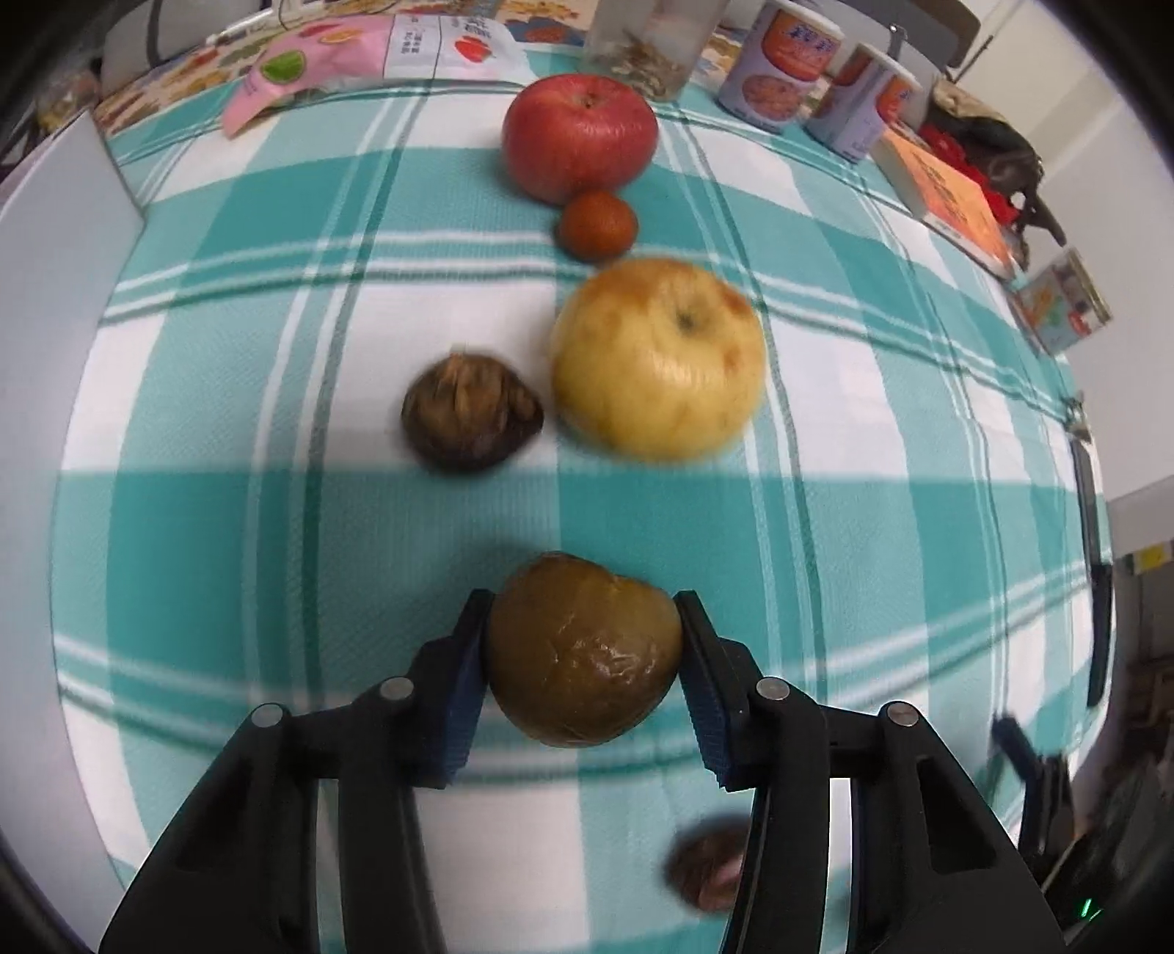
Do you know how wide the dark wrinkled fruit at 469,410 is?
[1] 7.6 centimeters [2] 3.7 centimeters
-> 2
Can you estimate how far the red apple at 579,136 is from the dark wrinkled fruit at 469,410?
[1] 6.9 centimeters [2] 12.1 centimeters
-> 2
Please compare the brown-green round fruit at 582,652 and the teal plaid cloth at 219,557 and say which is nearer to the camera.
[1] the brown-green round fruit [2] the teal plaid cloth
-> 1
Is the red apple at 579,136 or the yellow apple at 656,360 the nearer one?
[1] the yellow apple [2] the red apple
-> 1
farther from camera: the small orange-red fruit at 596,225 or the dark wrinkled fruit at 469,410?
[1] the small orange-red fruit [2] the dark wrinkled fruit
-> 1
